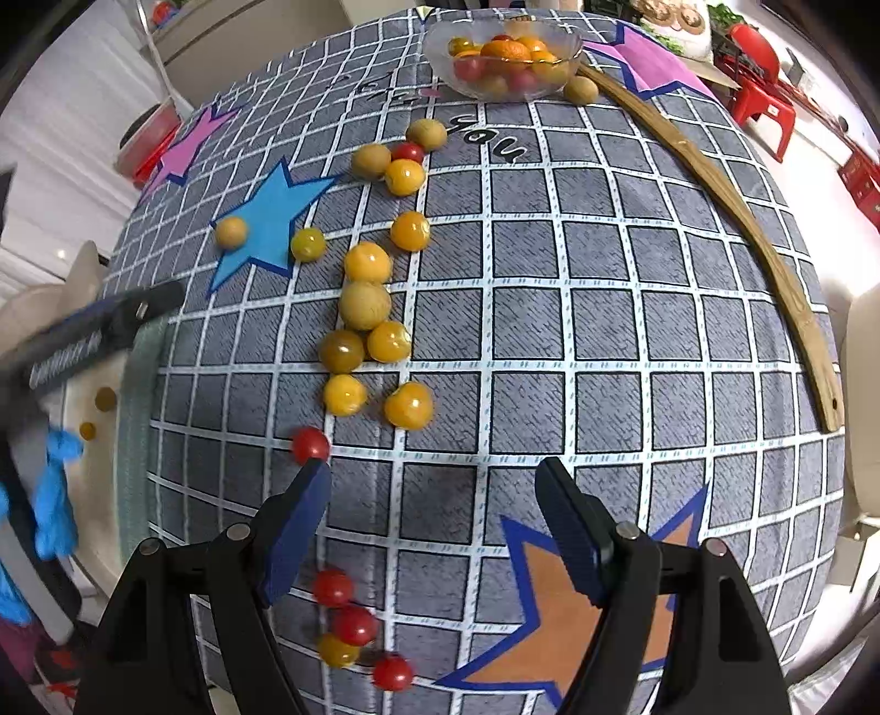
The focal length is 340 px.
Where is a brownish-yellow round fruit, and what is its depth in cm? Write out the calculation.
Pixel: (364, 303)
Edge pixels: (364, 282), (364, 330)
Size in pixels = 330 - 282 = 48 px
Real size ~ 2.2 cm
Distance from the camera = focal length * real size / size in pixels = 340 * 2.2 / 48 = 15.6 cm
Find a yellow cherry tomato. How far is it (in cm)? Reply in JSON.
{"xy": [307, 244], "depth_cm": 17.6}
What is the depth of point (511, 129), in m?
0.182
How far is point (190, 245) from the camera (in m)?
0.232
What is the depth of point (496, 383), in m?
0.152
